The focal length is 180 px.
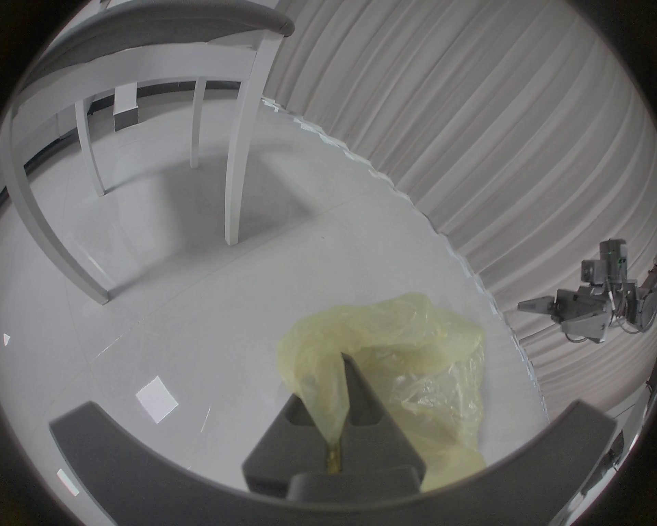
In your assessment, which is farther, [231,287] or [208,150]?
[208,150]

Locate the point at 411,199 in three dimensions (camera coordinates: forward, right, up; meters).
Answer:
(1.074, 0.556, 0.428)

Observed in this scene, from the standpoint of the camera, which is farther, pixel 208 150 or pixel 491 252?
pixel 491 252

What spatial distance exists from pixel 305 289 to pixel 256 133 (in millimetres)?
913

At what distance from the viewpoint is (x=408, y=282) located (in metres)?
0.643

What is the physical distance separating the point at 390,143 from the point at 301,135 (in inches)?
22.80

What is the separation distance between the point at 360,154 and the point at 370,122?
234mm

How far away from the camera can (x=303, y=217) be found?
0.578 metres

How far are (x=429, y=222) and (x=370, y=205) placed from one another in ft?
1.792

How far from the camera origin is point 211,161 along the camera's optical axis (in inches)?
20.94

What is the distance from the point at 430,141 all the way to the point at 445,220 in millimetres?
493

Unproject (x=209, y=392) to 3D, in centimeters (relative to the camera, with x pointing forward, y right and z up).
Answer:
(23.6, -21.3, -23.3)

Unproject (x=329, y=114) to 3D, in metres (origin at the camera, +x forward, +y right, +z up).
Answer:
(1.063, 0.007, 1.095)

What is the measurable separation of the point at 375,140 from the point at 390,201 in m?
0.464

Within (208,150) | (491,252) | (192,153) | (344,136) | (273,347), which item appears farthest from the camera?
(344,136)

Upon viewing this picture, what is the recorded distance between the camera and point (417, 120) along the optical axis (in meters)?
0.790

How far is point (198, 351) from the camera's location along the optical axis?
26.5 cm

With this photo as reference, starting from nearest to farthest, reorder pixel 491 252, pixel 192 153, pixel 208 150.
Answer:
pixel 192 153 < pixel 208 150 < pixel 491 252

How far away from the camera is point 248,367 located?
0.962 ft

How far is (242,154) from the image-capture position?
0.788ft

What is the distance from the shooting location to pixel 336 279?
501 mm

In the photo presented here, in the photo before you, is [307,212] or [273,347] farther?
[307,212]

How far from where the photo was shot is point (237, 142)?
0.715 feet
